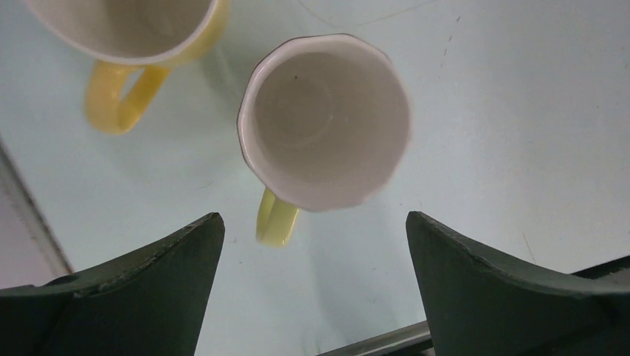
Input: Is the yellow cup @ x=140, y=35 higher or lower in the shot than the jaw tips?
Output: In the shot, the yellow cup @ x=140, y=35 appears higher than the jaw tips.
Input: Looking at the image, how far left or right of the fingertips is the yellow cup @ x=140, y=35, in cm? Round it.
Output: Close to 12cm left.
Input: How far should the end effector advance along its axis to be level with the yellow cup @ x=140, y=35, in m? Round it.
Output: Approx. 0.14m.
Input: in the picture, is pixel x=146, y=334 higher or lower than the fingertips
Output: In the picture, pixel x=146, y=334 appears lower than the fingertips.
